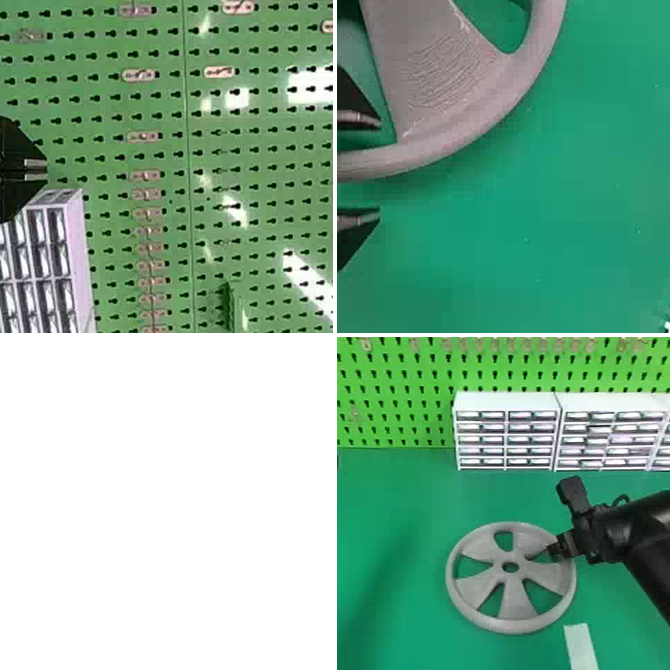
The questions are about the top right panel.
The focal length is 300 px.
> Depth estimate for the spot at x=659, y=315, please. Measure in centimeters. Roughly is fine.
Approx. 35 cm
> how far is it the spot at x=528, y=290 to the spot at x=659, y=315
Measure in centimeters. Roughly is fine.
Approx. 19 cm
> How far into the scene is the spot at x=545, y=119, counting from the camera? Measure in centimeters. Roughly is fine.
Approx. 28 cm
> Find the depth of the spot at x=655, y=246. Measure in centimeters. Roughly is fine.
Approx. 35 cm
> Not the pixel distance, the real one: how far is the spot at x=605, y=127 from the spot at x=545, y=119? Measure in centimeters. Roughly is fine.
Approx. 7 cm
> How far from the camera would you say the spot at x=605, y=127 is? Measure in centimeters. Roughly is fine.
Approx. 31 cm
